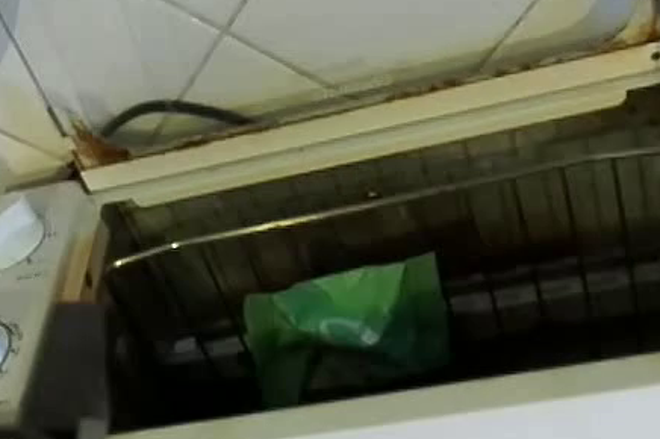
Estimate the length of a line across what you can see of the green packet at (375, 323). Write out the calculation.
Physical size ≈ 9.3 cm
Opposite edges: (251, 354), (446, 307)
Size in the image = √((446 − 251)² + (354 − 307)²) = 201 px
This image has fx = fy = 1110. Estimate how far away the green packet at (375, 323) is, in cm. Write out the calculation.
Distance = focal length × physical size / size in the image = 1110 × 9.3 / 201 = 51.4 cm
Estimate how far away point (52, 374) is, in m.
0.13
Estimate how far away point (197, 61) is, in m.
0.53
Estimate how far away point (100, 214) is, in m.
0.51
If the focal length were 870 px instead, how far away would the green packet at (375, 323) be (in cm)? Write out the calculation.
Distance = focal length × physical size / size in the image = 870 × 9.3 / 201 = 40.3 cm
